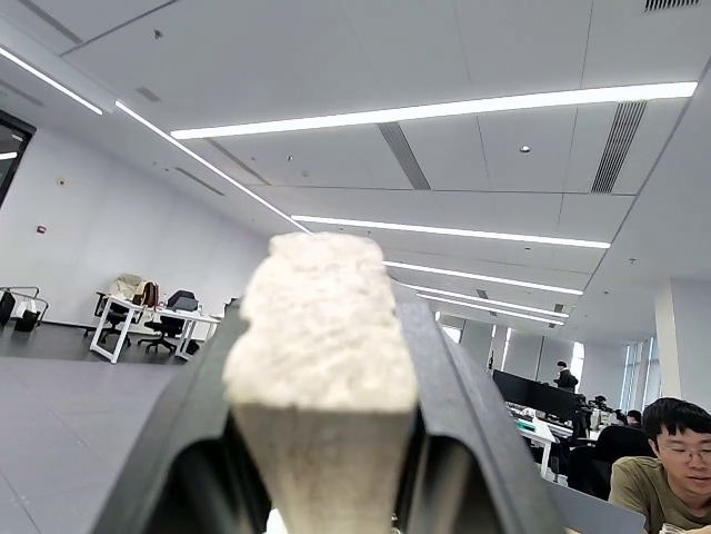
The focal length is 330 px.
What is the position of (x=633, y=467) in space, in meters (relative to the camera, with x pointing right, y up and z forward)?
(0.837, -0.555, 1.000)

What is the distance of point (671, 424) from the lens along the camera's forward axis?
3.019ft

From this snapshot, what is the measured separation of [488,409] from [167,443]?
0.051m

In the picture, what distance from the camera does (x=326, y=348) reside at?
2.36 inches

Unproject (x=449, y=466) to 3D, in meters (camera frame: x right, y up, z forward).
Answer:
(0.015, -0.029, 0.053)

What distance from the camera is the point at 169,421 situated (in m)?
0.055

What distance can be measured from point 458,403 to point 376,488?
0.024 meters

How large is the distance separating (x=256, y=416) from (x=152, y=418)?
18mm

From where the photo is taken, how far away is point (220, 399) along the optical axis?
5.7 cm

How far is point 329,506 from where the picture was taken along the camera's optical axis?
0.065m

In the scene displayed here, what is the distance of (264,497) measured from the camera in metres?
0.065

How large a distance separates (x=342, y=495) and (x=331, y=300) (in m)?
0.037

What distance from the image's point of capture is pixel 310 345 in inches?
2.37

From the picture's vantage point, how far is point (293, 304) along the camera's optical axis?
66mm

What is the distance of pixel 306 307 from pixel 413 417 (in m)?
0.028

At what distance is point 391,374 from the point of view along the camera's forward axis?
0.058 meters

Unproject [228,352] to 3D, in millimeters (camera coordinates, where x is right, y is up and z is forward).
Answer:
(-24, -13, 64)
